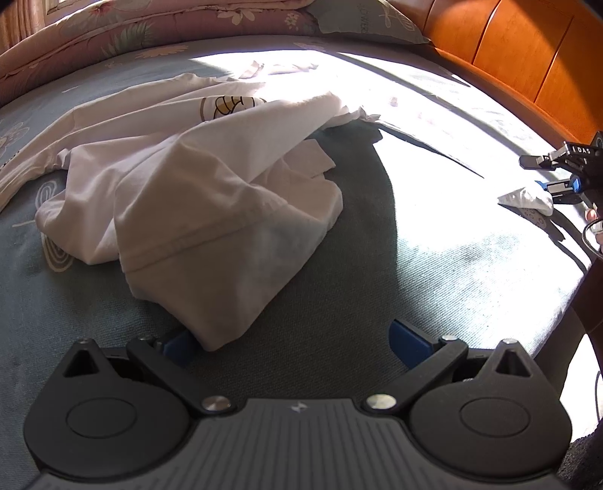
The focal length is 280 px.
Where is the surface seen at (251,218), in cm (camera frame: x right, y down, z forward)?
(-2.1, -1.2, 11.3)

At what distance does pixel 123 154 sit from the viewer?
17.5cm

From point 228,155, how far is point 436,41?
106.5 cm

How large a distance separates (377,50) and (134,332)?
916mm

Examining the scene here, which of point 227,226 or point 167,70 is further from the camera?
point 167,70

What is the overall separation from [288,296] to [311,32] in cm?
93.7

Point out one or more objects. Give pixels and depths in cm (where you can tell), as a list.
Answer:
- quilt (124,29)
- bed (433,271): 15.3 cm
- crumpled white shirt (196,210): 10.1 cm

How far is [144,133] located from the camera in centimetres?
20.9

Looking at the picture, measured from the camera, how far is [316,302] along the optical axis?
132 millimetres

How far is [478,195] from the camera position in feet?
0.708

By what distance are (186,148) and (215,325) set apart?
7.2 centimetres

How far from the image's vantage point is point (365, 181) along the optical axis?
0.648 ft

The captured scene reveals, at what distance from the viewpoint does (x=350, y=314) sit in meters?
0.131

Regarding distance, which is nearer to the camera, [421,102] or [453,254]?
[453,254]

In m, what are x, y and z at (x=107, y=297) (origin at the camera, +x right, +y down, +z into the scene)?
(-0.100, 0.026, 0.116)

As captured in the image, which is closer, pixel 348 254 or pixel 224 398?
pixel 224 398

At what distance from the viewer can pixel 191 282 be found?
0.343 ft

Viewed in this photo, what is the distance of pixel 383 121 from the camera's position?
0.924ft
